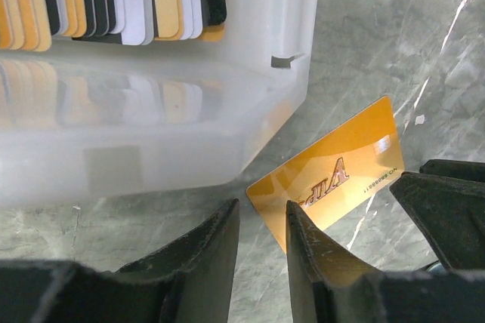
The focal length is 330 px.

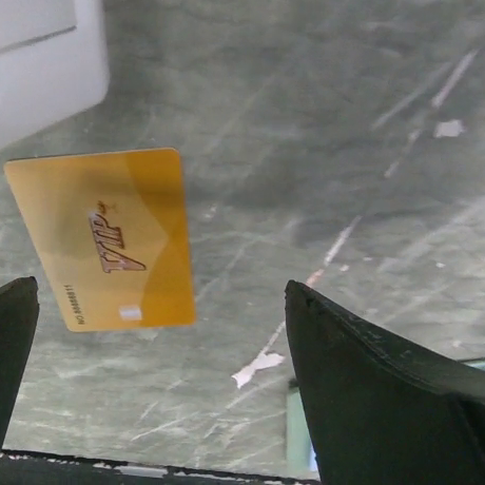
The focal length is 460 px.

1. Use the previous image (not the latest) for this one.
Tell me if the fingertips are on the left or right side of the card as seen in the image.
left
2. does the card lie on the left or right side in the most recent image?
left
